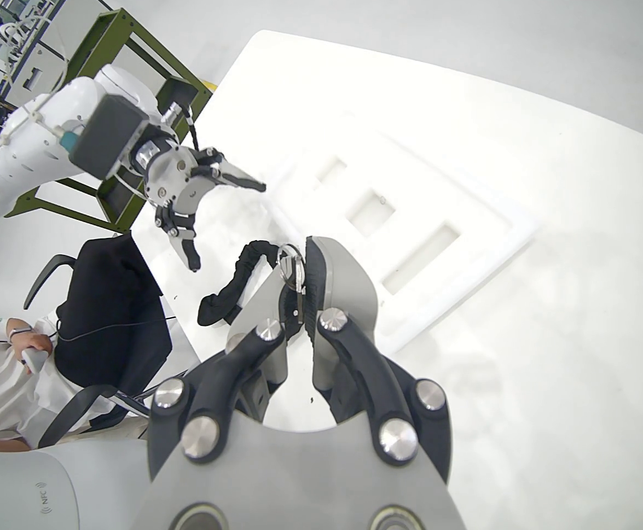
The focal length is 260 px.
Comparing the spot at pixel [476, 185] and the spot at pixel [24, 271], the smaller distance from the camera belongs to the spot at pixel [476, 185].
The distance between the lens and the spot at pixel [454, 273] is 0.278 metres.
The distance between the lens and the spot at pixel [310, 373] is 0.364 metres.
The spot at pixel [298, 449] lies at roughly 0.058 metres from the camera.
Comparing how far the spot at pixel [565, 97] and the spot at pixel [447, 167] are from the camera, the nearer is the spot at pixel [447, 167].
